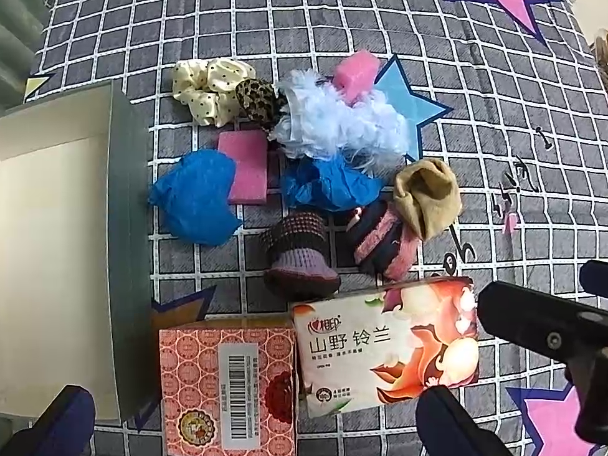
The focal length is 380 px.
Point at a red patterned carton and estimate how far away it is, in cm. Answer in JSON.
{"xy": [226, 390], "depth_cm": 20.4}
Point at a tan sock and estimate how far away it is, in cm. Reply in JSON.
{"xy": [428, 198], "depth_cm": 28.8}
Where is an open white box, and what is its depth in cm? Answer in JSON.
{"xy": [27, 254], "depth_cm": 37.2}
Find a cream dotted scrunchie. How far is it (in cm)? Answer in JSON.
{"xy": [203, 88], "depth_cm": 34.1}
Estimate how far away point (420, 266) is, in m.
0.341
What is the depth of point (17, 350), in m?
0.366
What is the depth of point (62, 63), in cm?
38.1
